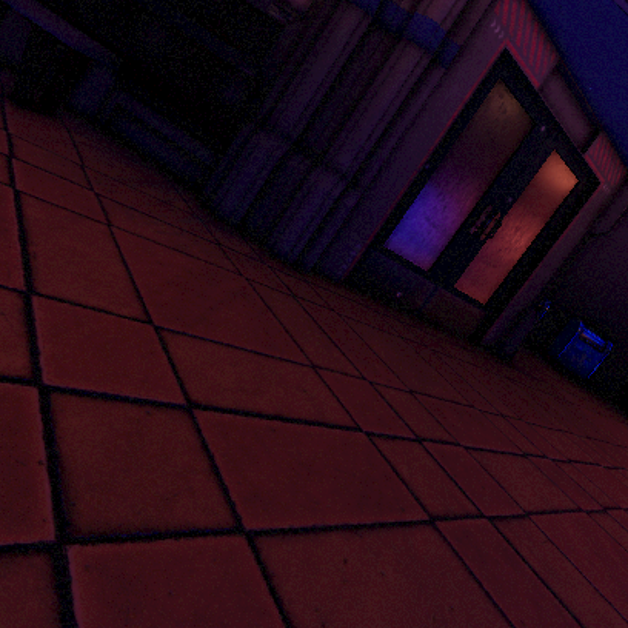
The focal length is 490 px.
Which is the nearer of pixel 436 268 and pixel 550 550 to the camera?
pixel 550 550

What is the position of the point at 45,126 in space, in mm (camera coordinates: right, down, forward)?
(-1868, -1310, 3304)

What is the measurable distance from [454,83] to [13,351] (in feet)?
13.0

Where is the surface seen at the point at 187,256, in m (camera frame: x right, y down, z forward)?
(-0.72, -0.34, 2.76)

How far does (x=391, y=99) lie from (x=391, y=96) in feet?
0.08

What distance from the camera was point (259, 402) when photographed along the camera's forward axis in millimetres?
1858

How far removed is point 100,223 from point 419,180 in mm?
3123

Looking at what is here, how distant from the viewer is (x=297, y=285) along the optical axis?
12.1 feet

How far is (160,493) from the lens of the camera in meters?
1.21

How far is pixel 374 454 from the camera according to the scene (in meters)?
2.06

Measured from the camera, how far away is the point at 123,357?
1579mm

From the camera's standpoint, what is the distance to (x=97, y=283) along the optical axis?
1.88m

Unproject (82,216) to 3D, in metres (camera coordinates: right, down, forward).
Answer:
(-1.12, -0.48, 2.35)

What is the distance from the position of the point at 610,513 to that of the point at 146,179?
4.04m

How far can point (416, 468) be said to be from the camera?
2.19m

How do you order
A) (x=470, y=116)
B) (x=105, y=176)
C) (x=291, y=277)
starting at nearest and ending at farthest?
(x=105, y=176), (x=291, y=277), (x=470, y=116)

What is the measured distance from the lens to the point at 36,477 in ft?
3.44

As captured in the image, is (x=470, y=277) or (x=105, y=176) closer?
(x=105, y=176)

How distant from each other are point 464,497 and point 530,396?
3.87 metres

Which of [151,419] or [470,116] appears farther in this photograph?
[470,116]

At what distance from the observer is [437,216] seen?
505 cm

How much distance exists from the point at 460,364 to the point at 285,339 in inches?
110

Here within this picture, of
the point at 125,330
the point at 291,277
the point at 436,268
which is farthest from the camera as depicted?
the point at 436,268
